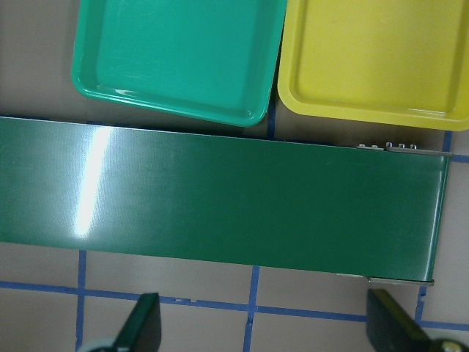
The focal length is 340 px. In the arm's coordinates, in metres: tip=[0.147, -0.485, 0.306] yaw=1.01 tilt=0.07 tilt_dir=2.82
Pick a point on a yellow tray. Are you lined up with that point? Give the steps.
Yellow tray: pixel (385, 61)
Spot straight below the gripper: (250, 216)
Gap right in the image ≈ 0.179 m
Gap up in the image ≈ 0.189 m
Image right, in the arm's axes = (cos(yaw), sin(yaw)) = (cos(1.01), sin(1.01)) = (0.532, 0.847)
Image up, in the arm's axes = (-sin(yaw), cos(yaw)) = (-0.847, 0.532)
Move = gap right * image right + gap up * image up = 0.179 * (0.532, 0.847) + 0.189 * (-0.847, 0.532) = (-0.065, 0.252) m
New position = tip + move = (0.147, -0.485) + (-0.065, 0.252) = (0.082, -0.233) m
Distance to move = sqrt((-0.065)^2 + 0.252^2) = 0.260 m
Lined up (within 0.02 m)? 0.260 >= 0.02, so no
